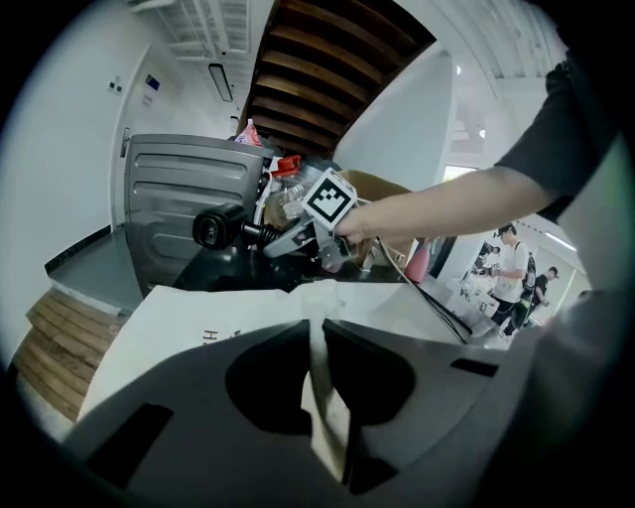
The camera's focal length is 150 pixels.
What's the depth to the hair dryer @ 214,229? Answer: about 21.2 cm
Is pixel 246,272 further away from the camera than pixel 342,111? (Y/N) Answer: N
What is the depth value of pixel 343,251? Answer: about 28.5 cm
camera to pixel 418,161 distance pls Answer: about 88.9 cm
